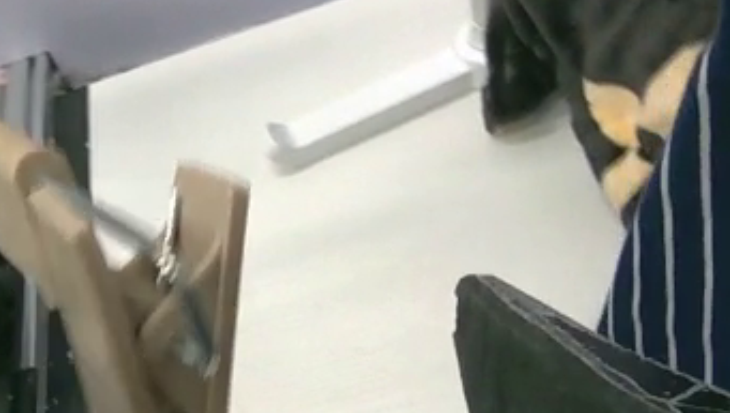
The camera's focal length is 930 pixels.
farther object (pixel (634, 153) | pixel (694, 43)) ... pixel (634, 153)
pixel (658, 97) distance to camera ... 20.9 inches
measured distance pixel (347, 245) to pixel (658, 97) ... 8.5 inches
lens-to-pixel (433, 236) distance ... 24.7 inches
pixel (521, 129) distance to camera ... 26.3 inches
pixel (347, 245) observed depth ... 25.1 inches
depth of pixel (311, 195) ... 26.5 inches
